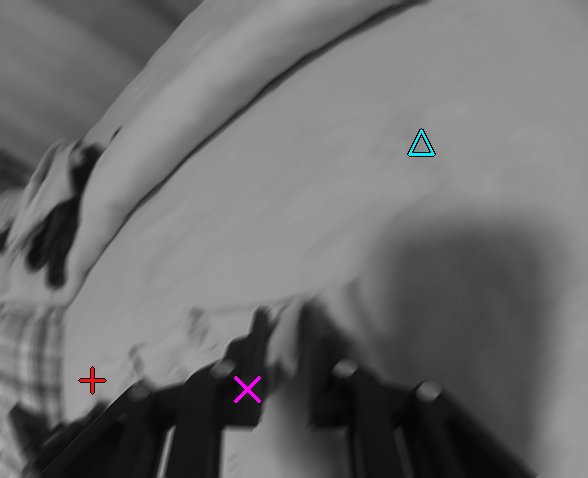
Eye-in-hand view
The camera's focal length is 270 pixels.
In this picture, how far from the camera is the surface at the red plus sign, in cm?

30.5 cm

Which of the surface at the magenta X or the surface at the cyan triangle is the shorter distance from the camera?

the surface at the magenta X

